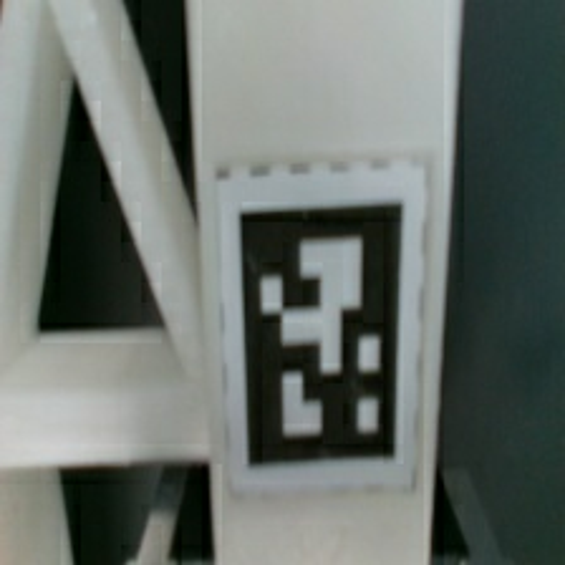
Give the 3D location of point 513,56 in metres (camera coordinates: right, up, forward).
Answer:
(0.053, 0.029, 0.093)

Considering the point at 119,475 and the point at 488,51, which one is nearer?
the point at 488,51

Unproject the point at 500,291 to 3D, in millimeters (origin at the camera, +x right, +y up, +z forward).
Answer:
(55, -2, 103)

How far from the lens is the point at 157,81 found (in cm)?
9.8

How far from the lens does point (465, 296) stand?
4.07 inches

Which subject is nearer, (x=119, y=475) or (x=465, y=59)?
(x=465, y=59)

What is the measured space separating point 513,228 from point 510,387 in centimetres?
2.5

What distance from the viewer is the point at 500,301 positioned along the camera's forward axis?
103 mm

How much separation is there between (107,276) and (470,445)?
102 millimetres

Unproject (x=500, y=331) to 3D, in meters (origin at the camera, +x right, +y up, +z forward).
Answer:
(0.056, -0.008, 0.105)

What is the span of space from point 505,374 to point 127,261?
10.2 cm

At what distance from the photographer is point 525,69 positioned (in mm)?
94

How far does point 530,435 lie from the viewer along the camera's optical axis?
109 millimetres

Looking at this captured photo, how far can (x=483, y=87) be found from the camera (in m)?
0.095

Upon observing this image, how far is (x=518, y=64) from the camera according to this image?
9.4 centimetres

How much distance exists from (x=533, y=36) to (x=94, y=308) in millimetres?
116

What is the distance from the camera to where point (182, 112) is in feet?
0.325

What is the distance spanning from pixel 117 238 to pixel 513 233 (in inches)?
3.99

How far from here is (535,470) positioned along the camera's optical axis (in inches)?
4.35
